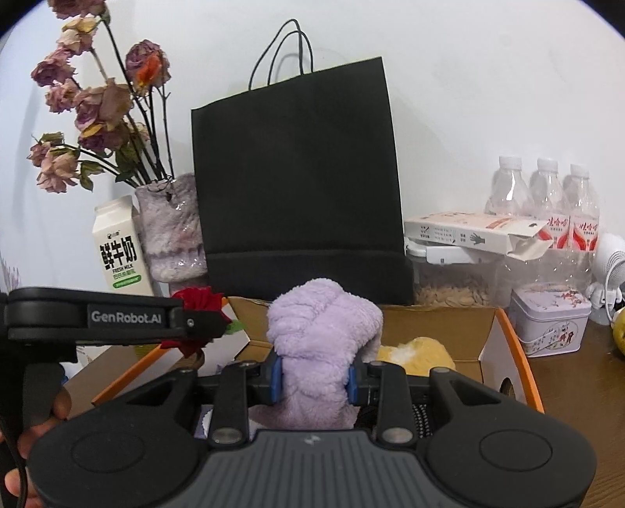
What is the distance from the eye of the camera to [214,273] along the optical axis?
373mm

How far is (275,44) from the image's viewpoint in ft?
1.080

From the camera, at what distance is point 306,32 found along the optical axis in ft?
1.019

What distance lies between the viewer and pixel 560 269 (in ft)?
0.945

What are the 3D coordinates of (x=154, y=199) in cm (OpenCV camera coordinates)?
(-21.4, -11.1, 33.9)

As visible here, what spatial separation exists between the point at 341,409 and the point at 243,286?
282mm

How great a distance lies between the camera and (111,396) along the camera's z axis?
0.193 meters

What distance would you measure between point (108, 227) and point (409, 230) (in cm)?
41.2

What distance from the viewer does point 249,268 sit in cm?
35.2

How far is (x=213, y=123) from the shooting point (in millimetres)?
301

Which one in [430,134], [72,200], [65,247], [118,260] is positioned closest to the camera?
[430,134]

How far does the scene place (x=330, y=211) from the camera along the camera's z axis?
0.964ft

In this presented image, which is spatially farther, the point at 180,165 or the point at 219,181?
the point at 180,165

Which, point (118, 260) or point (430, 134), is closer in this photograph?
point (430, 134)

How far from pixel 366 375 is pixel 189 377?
0.060 metres

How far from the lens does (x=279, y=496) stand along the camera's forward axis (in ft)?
0.127

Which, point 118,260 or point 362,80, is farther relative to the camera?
point 118,260

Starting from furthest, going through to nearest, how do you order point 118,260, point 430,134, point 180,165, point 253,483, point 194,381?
1. point 180,165
2. point 118,260
3. point 430,134
4. point 194,381
5. point 253,483

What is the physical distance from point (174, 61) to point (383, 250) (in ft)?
1.644

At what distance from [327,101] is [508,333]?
0.908 ft

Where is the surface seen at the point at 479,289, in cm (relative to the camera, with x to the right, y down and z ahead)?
(19.1, 0.9, 29.5)

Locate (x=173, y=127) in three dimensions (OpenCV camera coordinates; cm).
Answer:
(-25.2, -27.8, 42.6)

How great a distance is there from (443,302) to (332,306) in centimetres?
22.2
